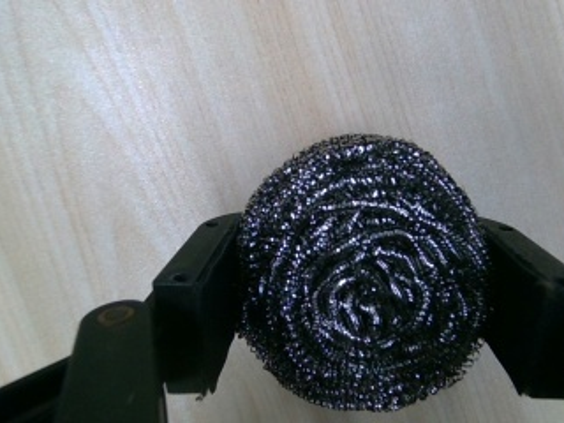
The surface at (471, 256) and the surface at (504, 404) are 8 centimetres apart.
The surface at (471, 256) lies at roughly 7 centimetres from the camera.
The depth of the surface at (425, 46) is 11 centimetres.
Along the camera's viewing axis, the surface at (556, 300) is 6 centimetres out.
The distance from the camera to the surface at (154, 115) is 11 centimetres.
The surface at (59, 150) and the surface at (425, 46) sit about 11 centimetres from each other.
